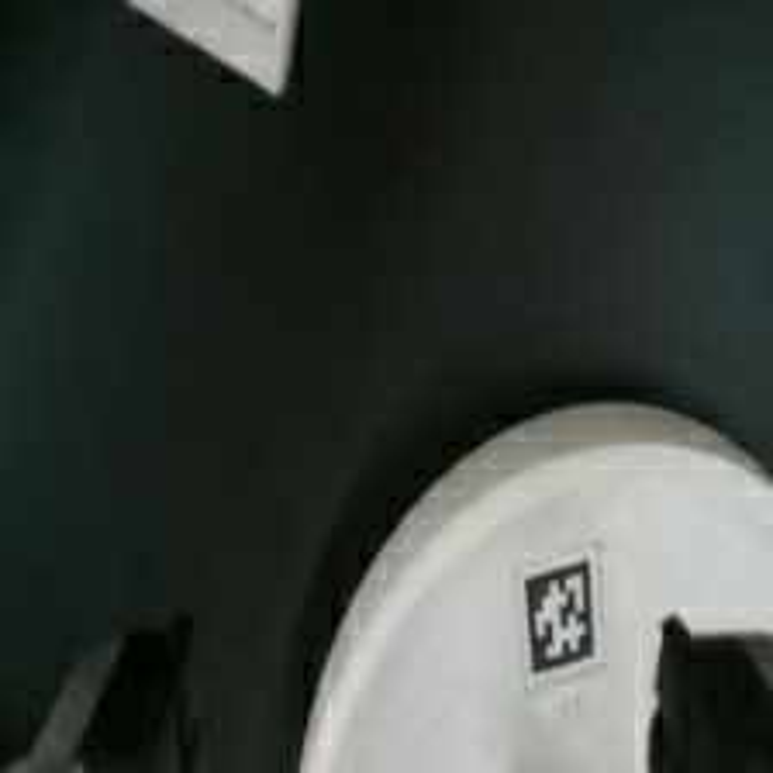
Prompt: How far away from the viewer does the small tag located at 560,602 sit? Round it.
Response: About 0.17 metres

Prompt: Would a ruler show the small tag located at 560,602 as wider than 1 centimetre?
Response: Yep

